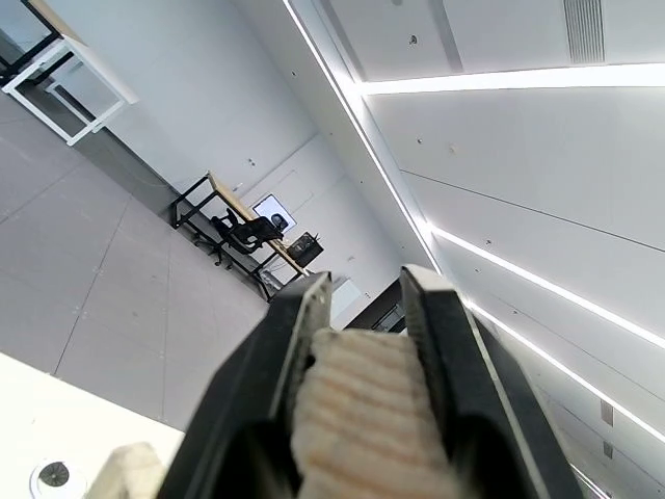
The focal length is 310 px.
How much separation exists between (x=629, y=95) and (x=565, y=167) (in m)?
0.552

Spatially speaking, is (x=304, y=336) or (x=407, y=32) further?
(x=407, y=32)

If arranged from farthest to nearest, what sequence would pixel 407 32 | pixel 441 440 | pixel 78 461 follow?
1. pixel 407 32
2. pixel 78 461
3. pixel 441 440

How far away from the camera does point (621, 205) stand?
1.852 metres

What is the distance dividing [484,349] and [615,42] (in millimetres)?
2086

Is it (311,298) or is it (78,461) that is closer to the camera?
(311,298)

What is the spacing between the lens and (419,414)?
64 mm

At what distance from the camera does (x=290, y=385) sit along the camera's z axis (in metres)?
0.063

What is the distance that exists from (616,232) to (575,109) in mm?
825

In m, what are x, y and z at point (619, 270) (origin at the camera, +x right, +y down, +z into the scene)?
(1.889, 0.022, 2.125)

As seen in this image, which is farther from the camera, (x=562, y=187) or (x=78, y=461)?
(x=562, y=187)

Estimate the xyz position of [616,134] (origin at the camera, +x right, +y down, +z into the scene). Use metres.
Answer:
(1.454, -0.701, 1.645)

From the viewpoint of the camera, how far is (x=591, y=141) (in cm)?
177.4

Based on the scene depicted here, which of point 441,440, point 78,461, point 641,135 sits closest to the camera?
point 441,440

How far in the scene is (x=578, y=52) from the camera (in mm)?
1551

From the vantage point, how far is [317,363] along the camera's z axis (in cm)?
7.1

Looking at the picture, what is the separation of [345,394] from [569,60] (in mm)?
2223

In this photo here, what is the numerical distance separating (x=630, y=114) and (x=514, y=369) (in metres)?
2.178

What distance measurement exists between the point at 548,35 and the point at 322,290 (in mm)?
2224

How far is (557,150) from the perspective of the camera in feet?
6.468

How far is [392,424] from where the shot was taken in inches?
2.49

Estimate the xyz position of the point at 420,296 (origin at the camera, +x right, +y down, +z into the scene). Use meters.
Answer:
(0.019, 0.007, 0.074)

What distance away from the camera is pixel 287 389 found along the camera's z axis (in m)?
0.061
